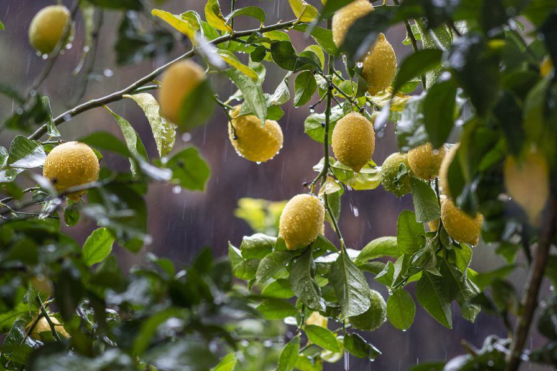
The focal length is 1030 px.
From the lens, the green leaf near (349, 286) is about 4.7 feet away.
